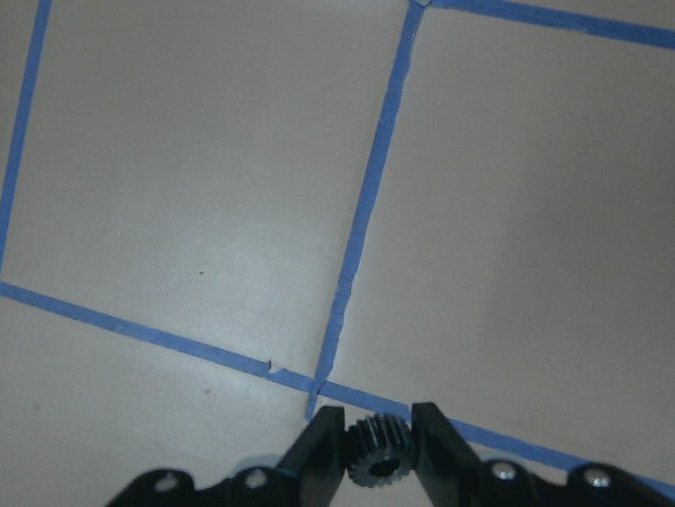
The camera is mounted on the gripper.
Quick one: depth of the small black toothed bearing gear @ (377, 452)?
13.1 cm

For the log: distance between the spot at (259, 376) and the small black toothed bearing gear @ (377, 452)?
19.1 cm

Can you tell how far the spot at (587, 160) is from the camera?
27.1 cm

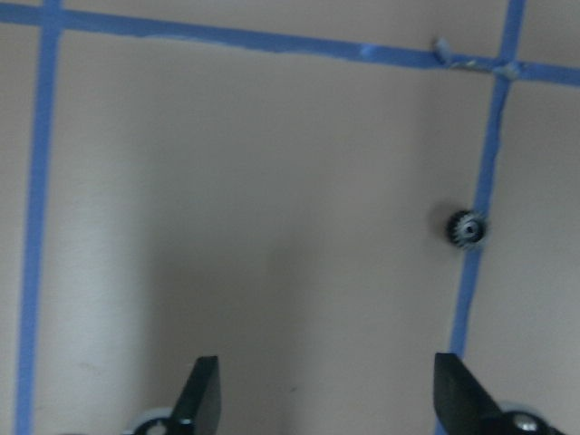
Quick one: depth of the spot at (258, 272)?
24.2 cm

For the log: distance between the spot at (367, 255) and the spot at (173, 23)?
16.7 cm

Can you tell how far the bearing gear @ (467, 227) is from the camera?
24.5 cm

